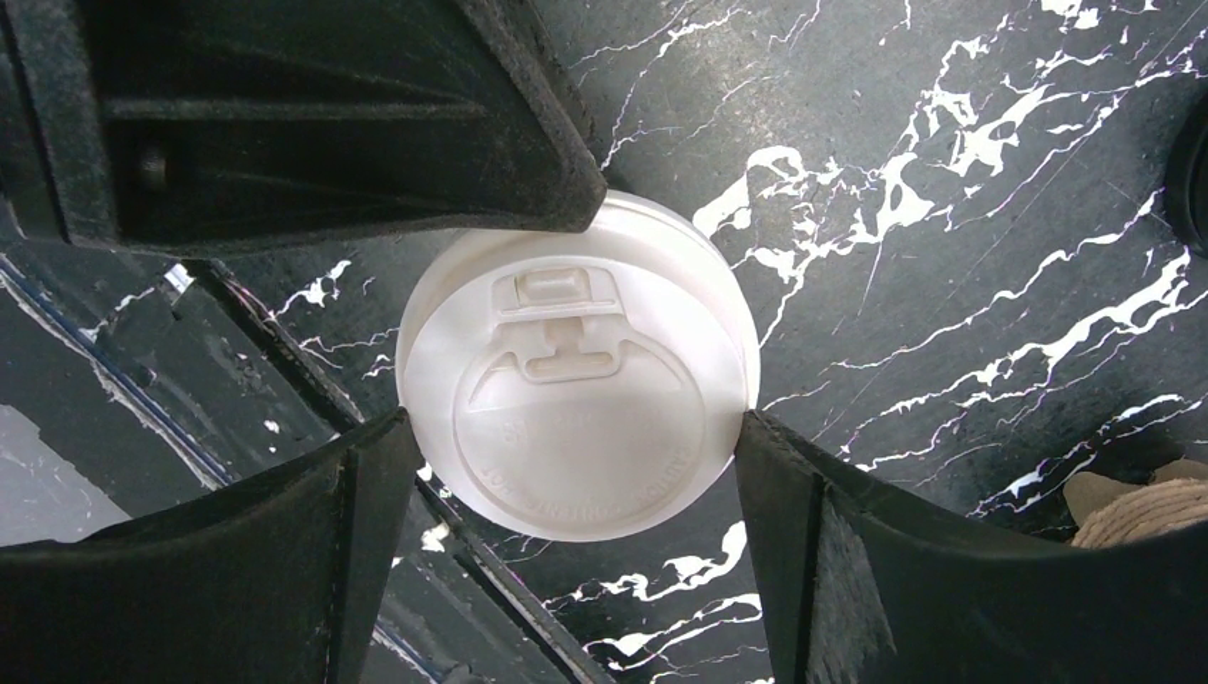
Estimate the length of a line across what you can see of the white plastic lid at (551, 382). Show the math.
Physical size ≈ 8.0 cm
Opposite edges: (413, 423), (752, 324)
Apparent size = √((752 − 413)² + (423 − 324)²) = 353 px
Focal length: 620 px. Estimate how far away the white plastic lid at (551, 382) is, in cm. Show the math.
Distance from the camera = focal length × physical size ÷ apparent size = 620 × 8.0 ÷ 353 = 14.1 cm
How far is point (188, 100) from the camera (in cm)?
7.4
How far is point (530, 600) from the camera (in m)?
0.33
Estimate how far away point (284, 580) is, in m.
0.09
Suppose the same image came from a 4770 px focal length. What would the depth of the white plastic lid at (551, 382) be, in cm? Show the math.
Distance from the camera = focal length × physical size ÷ apparent size = 4770 × 8.0 ÷ 353 = 108.1 cm
